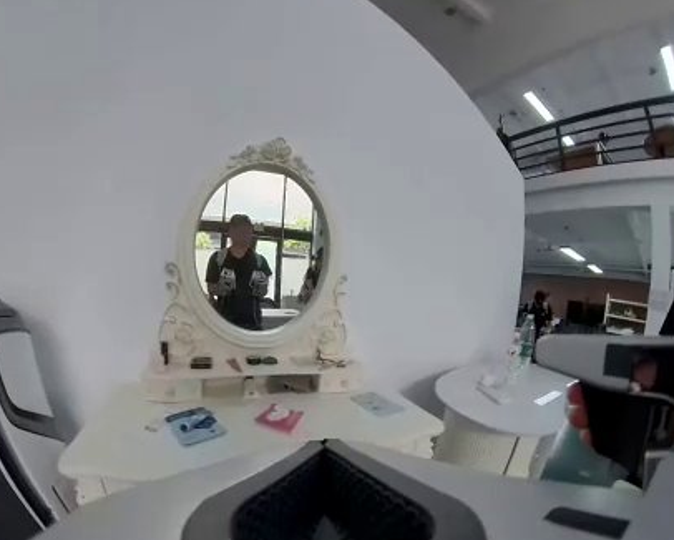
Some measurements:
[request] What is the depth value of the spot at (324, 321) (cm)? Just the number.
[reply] 90.8
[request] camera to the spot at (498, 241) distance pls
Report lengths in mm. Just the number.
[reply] 1455
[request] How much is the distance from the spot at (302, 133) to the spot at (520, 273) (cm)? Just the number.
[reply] 166.6
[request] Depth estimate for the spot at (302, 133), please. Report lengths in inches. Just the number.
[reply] 34.8
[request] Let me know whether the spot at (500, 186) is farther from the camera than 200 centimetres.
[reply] no
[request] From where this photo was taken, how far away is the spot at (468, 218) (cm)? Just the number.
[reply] 130.3
